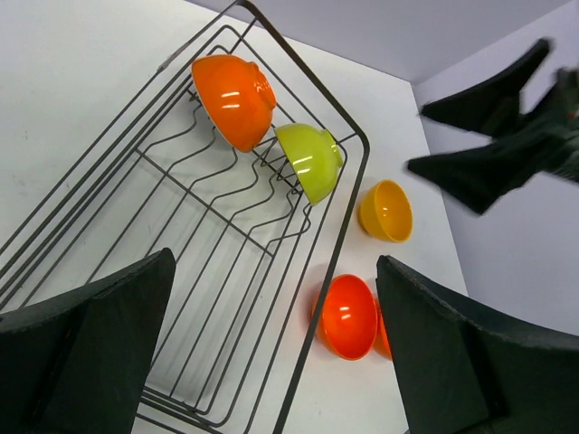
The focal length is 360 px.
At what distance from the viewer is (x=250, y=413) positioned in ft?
1.335

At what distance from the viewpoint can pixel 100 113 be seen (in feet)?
1.223

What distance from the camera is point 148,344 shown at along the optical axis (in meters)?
0.124

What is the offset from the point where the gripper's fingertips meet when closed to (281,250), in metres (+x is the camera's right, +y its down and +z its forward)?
(-0.003, 0.026, 0.343)

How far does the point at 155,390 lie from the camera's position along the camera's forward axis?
1.132ft

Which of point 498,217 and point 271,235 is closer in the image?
point 271,235

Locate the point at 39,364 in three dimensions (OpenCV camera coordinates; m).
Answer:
(-0.050, 0.029, 0.070)

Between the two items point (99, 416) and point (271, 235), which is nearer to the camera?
point (99, 416)

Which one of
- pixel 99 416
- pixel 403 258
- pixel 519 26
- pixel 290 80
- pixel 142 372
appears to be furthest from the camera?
pixel 519 26

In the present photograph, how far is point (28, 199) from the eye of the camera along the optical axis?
1.028 feet

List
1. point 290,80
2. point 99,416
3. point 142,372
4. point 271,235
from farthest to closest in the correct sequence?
point 290,80
point 271,235
point 142,372
point 99,416

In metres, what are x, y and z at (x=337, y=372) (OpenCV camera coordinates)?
(0.072, 0.221, 0.511)

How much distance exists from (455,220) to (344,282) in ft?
1.689

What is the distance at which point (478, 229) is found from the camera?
33.51 inches

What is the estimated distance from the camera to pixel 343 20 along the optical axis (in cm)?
60.9

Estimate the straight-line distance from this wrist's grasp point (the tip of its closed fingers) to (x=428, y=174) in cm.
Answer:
21.8

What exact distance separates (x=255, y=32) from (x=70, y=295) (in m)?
0.566

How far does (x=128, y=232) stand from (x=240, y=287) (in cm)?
14.5

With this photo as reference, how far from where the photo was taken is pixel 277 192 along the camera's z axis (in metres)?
0.511

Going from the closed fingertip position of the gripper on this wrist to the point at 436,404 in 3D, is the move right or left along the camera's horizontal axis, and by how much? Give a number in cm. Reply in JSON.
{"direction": "right", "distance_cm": 4.4}

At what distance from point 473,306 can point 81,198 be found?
0.355 m

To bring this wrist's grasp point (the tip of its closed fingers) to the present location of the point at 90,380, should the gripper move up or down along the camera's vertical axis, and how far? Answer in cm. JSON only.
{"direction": "down", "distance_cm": 2.3}

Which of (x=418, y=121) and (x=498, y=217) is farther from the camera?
(x=418, y=121)

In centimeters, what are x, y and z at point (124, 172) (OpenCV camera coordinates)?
(-17.4, -5.0, 37.5)

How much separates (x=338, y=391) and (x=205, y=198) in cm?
33.0

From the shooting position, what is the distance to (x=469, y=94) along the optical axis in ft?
1.125

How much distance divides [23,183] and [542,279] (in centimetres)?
92.8
